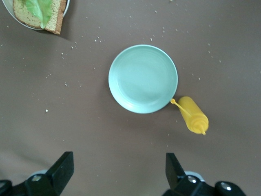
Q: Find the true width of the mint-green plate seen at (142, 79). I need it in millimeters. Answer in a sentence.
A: The true width of the mint-green plate seen at (142, 79) is 199 mm.
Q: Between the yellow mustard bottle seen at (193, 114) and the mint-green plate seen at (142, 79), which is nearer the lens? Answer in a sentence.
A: Depth-wise, of the mint-green plate seen at (142, 79) and the yellow mustard bottle seen at (193, 114), the nearer is the yellow mustard bottle.
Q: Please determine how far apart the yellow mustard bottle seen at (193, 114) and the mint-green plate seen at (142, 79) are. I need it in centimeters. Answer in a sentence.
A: distance from the yellow mustard bottle seen at (193, 114) to the mint-green plate seen at (142, 79) is roughly 18.5 cm
